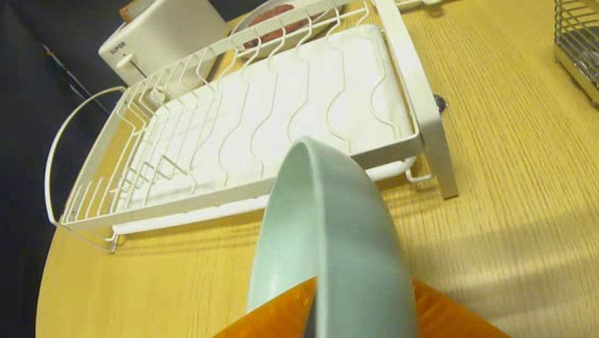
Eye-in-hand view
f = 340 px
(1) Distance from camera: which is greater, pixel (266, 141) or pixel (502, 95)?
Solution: pixel (266, 141)
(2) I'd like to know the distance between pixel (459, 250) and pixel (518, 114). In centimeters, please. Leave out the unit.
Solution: 13.8
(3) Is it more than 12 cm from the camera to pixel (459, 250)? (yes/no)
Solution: Yes
